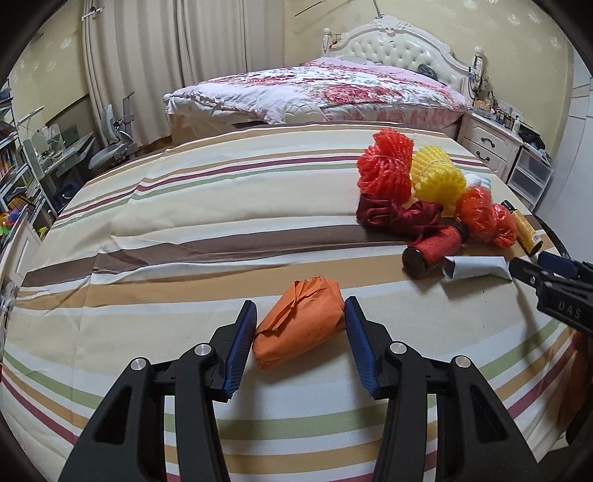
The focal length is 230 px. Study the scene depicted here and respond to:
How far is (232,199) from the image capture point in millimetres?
211

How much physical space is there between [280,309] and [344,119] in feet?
2.035

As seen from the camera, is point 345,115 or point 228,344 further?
point 345,115

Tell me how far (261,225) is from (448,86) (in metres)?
2.306

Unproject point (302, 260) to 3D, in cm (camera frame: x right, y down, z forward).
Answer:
(0.2, 0.8, 16.1)

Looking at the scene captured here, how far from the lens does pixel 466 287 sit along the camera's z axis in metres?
0.138

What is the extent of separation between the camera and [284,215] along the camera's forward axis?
0.632 ft

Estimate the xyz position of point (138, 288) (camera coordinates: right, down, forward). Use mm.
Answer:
(-127, 31, 144)

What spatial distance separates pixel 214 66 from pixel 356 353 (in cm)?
301.5

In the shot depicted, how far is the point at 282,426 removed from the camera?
0.090m

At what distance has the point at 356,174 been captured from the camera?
23.6 cm

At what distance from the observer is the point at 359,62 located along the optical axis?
5.549 ft

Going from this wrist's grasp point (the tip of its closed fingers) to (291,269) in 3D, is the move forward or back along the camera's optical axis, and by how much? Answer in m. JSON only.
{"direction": "forward", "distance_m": 0.026}

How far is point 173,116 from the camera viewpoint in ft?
4.533

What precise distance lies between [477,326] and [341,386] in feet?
0.346

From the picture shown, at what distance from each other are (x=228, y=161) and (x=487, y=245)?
310mm

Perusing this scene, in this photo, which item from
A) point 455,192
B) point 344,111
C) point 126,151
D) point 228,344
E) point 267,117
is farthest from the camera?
point 126,151

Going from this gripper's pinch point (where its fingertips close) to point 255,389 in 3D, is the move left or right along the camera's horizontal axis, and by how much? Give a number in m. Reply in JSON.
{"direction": "left", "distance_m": 0.024}

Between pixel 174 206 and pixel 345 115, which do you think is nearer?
pixel 174 206

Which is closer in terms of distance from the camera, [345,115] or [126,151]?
[345,115]

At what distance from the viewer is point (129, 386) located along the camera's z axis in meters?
0.048

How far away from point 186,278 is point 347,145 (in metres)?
0.262

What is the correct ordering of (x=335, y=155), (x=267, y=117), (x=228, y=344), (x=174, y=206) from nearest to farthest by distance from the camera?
(x=228, y=344), (x=174, y=206), (x=335, y=155), (x=267, y=117)

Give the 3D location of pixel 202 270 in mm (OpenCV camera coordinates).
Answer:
(-71, 15, 156)

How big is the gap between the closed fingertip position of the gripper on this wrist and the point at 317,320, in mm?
27

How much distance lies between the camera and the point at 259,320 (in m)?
0.131

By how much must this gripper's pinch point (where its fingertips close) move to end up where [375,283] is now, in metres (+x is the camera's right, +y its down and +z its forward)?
(0.052, -0.012, 0.016)
